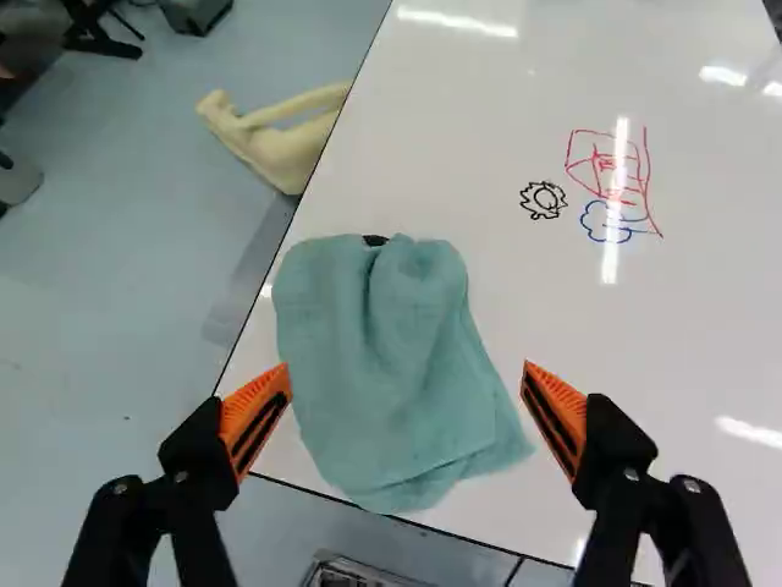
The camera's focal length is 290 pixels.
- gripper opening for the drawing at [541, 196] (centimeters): 4.7
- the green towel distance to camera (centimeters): 21.5
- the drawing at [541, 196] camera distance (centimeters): 31.2
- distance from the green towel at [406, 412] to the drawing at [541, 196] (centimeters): 26.4
